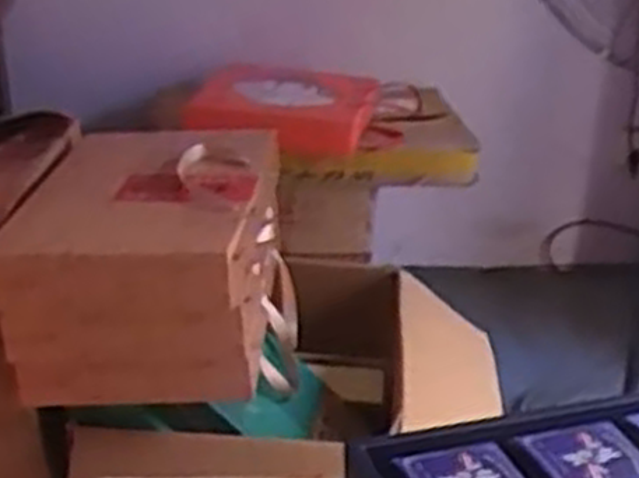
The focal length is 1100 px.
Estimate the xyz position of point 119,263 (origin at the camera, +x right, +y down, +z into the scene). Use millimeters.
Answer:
(-242, 29, 1323)

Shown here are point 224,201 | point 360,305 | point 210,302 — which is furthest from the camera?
point 360,305

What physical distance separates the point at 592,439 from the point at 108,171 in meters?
0.941

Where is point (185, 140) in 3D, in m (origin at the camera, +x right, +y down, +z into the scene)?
(-0.208, -0.152, 1.711)

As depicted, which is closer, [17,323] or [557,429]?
[557,429]

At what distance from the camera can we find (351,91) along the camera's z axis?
2636mm

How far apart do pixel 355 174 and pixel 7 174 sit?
3.213 ft

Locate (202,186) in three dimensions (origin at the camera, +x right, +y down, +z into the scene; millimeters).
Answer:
(-166, -73, 1557)

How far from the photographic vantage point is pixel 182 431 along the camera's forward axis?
153.6 centimetres

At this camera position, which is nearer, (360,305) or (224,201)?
(224,201)

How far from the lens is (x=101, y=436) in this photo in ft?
4.899

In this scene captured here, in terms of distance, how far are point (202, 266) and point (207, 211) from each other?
0.551 ft

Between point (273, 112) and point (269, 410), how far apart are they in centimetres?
97.0

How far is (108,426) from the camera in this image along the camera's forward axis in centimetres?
149.7

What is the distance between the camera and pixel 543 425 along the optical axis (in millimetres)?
887

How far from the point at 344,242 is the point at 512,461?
5.371 ft

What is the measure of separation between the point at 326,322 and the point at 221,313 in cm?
58.2

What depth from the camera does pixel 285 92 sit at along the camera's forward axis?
2.492 m

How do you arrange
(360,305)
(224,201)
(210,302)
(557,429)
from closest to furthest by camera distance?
(557,429)
(210,302)
(224,201)
(360,305)

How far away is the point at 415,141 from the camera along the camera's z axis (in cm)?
264.4

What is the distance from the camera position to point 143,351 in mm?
1398

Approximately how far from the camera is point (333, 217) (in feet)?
8.073
